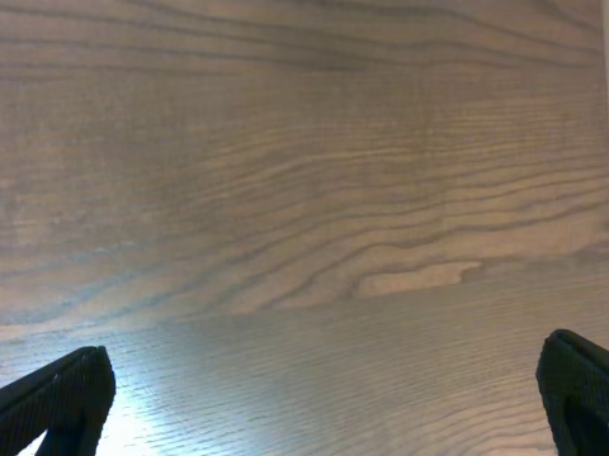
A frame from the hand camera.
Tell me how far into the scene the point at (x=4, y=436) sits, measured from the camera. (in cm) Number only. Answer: 6.3
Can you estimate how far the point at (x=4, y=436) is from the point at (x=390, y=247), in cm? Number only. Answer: 31.9
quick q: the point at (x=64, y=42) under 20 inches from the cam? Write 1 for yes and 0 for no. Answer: 1
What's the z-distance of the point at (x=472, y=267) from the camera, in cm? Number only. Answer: 37.5
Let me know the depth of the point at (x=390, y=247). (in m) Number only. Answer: 0.358
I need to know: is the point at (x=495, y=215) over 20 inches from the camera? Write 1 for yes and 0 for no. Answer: 0
